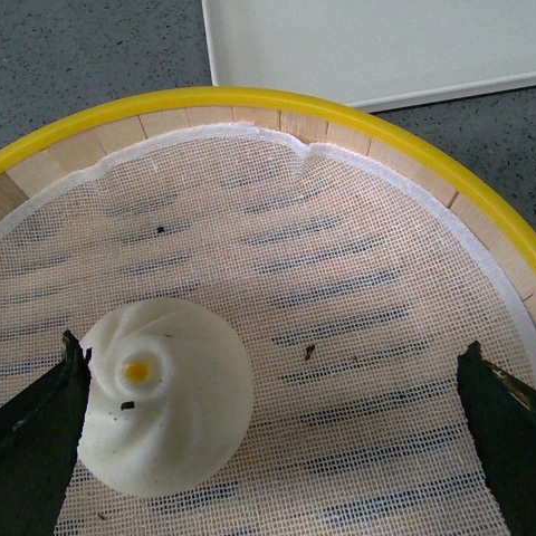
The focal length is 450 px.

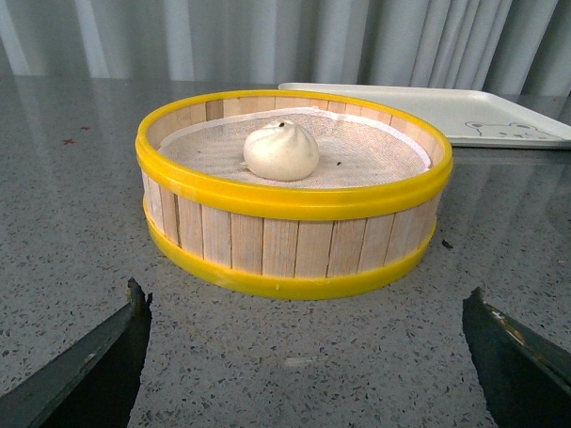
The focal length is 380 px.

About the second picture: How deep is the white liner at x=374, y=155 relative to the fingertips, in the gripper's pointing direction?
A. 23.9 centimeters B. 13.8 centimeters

A

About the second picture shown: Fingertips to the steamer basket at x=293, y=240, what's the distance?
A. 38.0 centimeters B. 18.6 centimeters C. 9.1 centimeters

C

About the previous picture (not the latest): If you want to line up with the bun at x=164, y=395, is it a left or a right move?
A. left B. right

A

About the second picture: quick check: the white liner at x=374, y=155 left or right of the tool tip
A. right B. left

A

